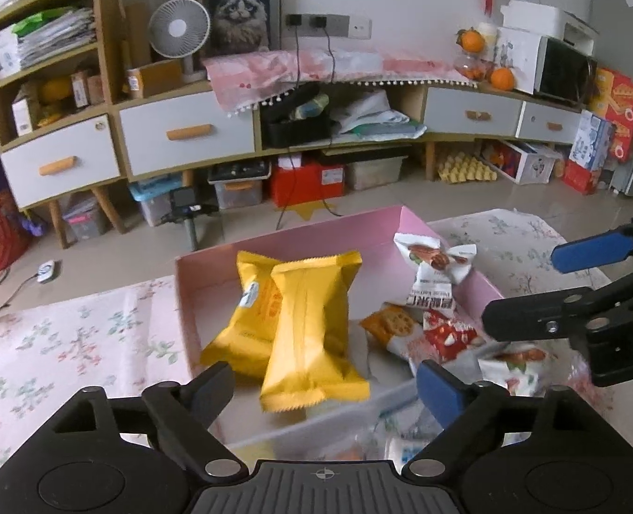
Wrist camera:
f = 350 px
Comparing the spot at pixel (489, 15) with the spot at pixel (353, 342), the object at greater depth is the spot at pixel (489, 15).
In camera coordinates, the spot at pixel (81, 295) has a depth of 78 centimetres.
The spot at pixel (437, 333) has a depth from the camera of 26 centimetres.
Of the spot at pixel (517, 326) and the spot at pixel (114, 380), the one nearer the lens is the spot at pixel (517, 326).
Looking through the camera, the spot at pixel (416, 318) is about 29 centimetres away.
